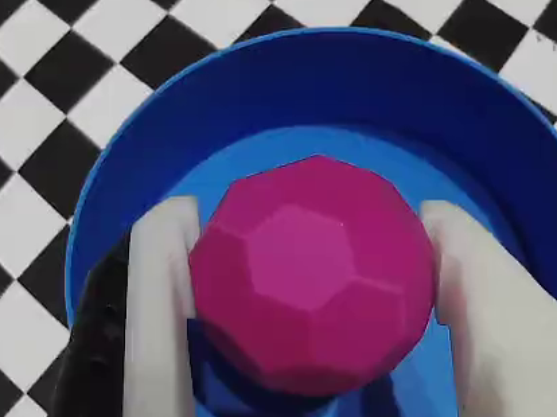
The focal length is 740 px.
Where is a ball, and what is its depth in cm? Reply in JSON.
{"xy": [311, 272], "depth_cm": 9.8}
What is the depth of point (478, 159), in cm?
17.1
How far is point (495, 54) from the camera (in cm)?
19.6
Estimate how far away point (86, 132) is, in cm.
17.6
